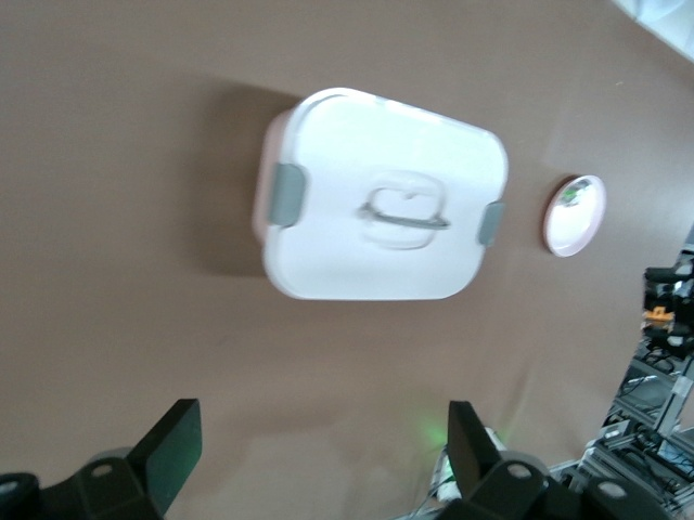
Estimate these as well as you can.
Looking at this photo, what's the depth of point <184, 147>, in inches?

Roughly 20.4 inches.

Distance of point <255, 144> from the lens, in inches?

Roughly 22.0 inches.

Point <300, 260> or point <603, 273>: which one is farther away from the camera?

Point <603, 273>.

